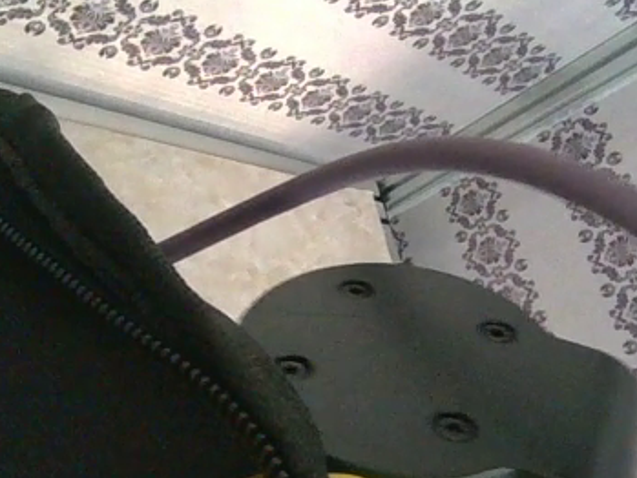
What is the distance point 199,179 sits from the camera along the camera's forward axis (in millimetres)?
622

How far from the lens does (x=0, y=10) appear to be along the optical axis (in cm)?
48.0

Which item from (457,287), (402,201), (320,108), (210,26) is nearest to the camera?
(457,287)

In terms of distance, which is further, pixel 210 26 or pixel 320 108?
pixel 320 108

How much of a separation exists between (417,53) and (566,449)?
1.946 feet

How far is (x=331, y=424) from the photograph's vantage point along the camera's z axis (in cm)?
10.4

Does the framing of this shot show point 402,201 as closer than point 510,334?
No

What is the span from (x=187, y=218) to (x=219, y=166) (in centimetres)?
7.8

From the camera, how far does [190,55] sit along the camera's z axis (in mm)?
579

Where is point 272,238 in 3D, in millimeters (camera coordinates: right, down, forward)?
(-42, -1, 660)

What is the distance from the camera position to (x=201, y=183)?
623mm

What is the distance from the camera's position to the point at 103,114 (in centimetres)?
57.9

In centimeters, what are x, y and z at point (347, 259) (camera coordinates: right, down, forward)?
(3.0, 2.2, 73.1)

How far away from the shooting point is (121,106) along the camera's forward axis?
59.6cm

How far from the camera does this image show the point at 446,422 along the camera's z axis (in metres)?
0.107

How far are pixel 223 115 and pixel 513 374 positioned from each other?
1.900 ft

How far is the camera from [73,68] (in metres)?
0.553

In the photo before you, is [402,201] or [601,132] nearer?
[601,132]

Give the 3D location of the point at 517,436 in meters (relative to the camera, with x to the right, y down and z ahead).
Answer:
(0.029, 0.029, 0.104)

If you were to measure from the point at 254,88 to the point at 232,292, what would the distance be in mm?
186

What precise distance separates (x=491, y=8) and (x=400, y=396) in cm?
57.3

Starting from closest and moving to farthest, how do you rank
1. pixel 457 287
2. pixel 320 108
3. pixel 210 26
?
pixel 457 287 < pixel 210 26 < pixel 320 108

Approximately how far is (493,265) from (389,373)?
2.343 feet
